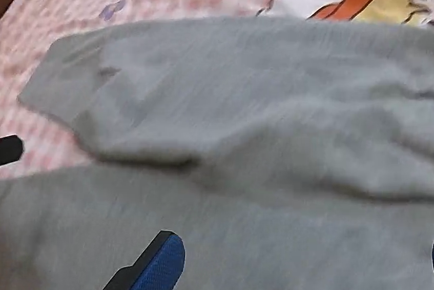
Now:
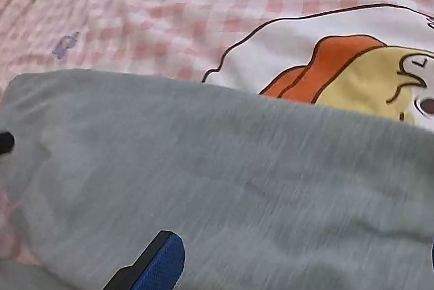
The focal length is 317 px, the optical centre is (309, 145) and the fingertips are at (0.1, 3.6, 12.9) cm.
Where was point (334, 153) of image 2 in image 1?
[371, 48]
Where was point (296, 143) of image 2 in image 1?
[341, 44]
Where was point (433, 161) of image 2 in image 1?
out of view
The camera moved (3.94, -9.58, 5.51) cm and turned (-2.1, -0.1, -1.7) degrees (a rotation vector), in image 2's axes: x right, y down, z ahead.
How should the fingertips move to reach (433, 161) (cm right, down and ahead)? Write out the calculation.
Same point in image 1: out of view, so can't triangulate
Estimated depth ≈ 18.2 cm
Right of the camera ≈ 7.5 cm
Down from the camera ≈ 1.0 cm
Offset = (right, down, depth) - fingertips = (7.5, 1.0, 18.2) - (0.1, 3.6, 12.9) = (7.4, -2.6, 5.3) cm
Would the fingertips close on that exact spot? no
